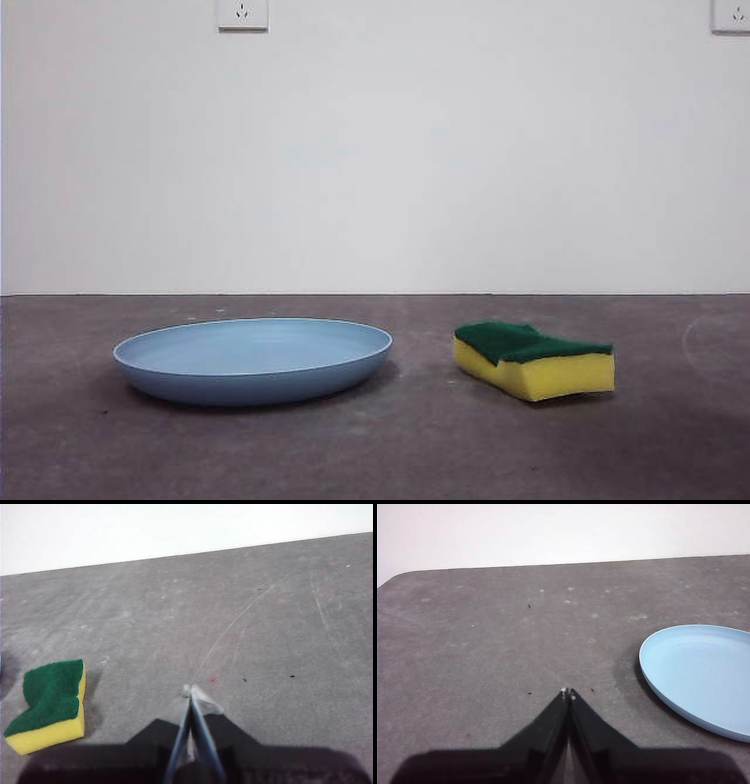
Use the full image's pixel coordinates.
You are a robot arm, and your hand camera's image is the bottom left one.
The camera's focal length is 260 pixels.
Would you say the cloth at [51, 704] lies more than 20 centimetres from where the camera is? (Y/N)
Y
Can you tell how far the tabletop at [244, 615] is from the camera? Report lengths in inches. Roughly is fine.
17 inches
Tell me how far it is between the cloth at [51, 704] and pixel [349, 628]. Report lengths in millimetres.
373 millimetres
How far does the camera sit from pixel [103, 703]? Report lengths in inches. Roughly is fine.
12 inches
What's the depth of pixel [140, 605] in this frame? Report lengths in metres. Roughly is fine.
0.50 metres
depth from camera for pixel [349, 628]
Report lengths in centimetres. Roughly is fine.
36 centimetres
